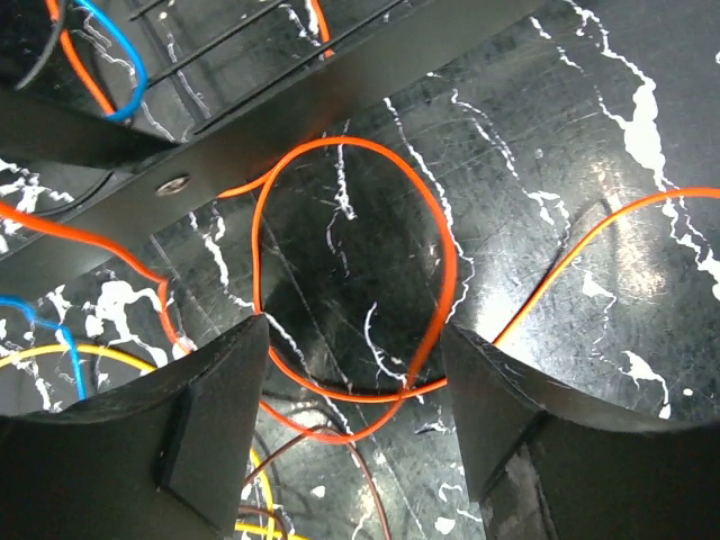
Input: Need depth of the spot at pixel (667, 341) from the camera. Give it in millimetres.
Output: I'd estimate 150 millimetres.
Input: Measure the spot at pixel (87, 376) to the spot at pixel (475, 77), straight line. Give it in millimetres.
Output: The distance is about 175 millimetres.
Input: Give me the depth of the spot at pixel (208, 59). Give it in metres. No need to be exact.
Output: Its depth is about 0.15 metres.
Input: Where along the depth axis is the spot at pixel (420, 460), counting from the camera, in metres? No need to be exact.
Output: The spot at pixel (420, 460) sits about 0.16 metres away.
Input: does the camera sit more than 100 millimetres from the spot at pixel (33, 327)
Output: yes
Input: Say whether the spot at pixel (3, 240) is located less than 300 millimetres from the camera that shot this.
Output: yes
